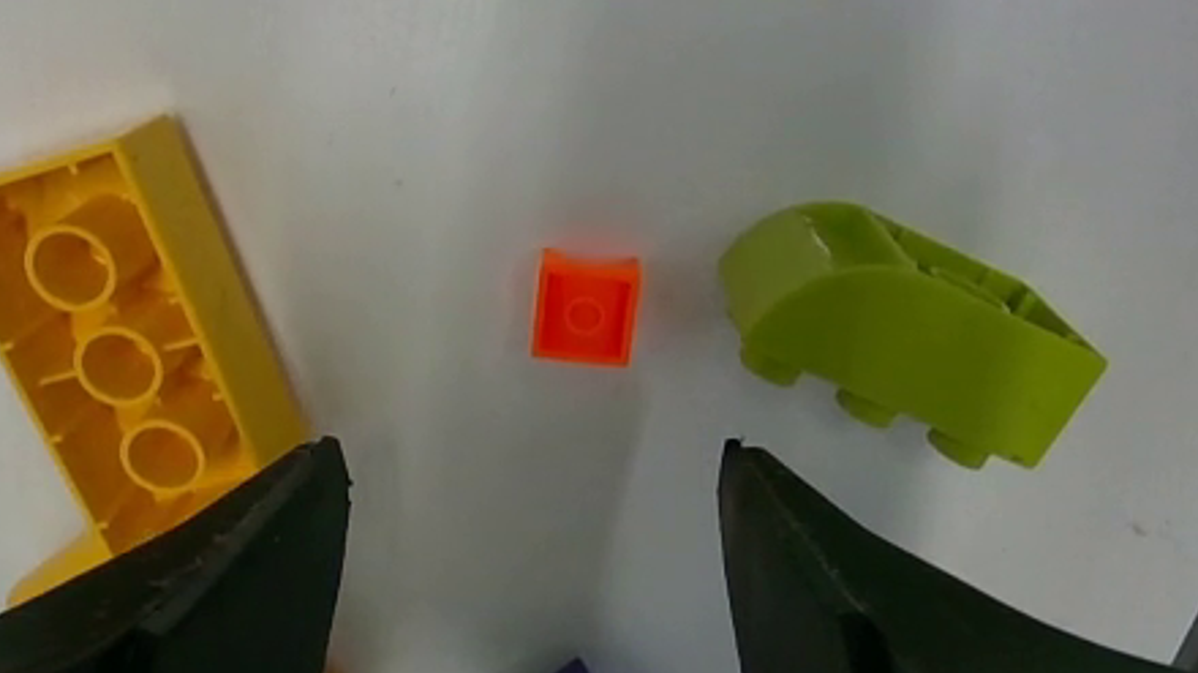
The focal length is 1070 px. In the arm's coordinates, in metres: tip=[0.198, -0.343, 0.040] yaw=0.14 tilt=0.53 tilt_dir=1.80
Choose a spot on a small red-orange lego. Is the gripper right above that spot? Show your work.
Small red-orange lego: at (586, 301)
Where the gripper would land: (545, 377)
Offset right in the picture: about 0.007 m
Offset up in the picture: about 0.016 m
Picture right, in the arm's axes = (cos(yaw), sin(yaw)) = (cos(0.14), sin(0.14)) = (0.990, 0.140)
Picture up, in the arm's axes = (-sin(yaw), cos(yaw)) = (-0.140, 0.990)
Move = offset right * picture right + offset up * picture up = 0.007 * (0.990, 0.140) + 0.016 * (-0.140, 0.990) = (0.005, 0.017) m
Goal = tip + move = (0.198, -0.343) + (0.005, 0.017) = (0.203, -0.326) m
Length of the move = sqrt(0.005^2 + 0.017^2) = 0.018 m
Lined up (within 0.02 m)? 0.018 < 0.02, so yes
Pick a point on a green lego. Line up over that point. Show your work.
Green lego: at (842, 295)
Where the gripper would land: (545, 377)
Offset right in the picture: about 0.043 m
Offset up in the picture: about 0.024 m
Picture right, in the arm's axes = (cos(yaw), sin(yaw)) = (cos(0.14), sin(0.14)) = (0.990, 0.140)
Picture up, in the arm's axes = (-sin(yaw), cos(yaw)) = (-0.140, 0.990)
Move = offset right * picture right + offset up * picture up = 0.043 * (0.990, 0.140) + 0.024 * (-0.140, 0.990) = (0.039, 0.030) m
Goal = tip + move = (0.198, -0.343) + (0.039, 0.030) = (0.237, -0.313) m
Length of the move = sqrt(0.039^2 + 0.030^2) = 0.049 m
Lined up already (within 0.02 m)? 0.049 >= 0.02, so no
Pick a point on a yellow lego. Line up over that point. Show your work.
Yellow lego: at (91, 254)
Where the gripper would land: (545, 377)
Offset right in the picture: about -0.064 m
Offset up in the picture: about 0.027 m
Picture right, in the arm's axes = (cos(yaw), sin(yaw)) = (cos(0.14), sin(0.14)) = (0.990, 0.140)
Picture up, in the arm's axes = (-sin(yaw), cos(yaw)) = (-0.140, 0.990)
Move = offset right * picture right + offset up * picture up = -0.064 * (0.990, 0.140) + 0.027 * (-0.140, 0.990) = (-0.067, 0.018) m
Goal = tip + move = (0.198, -0.343) + (-0.067, 0.018) = (0.131, -0.325) m
Length of the move = sqrt((-0.067)^2 + 0.018^2) = 0.069 m
Lined up already (within 0.02 m)? 0.069 >= 0.02, so no
